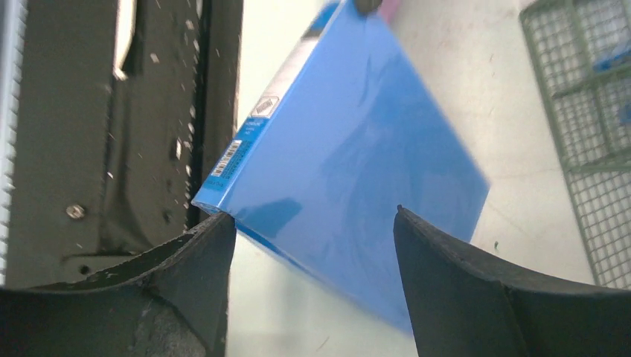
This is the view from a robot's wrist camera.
**Gripper pointing at the blue folder at 344,150 with under 0.86 centimeters of offset from its axis?**
no

**Please report the distance between the lens and the blue folder at 344,150. Measure in cm.**
roughly 18.9 centimeters

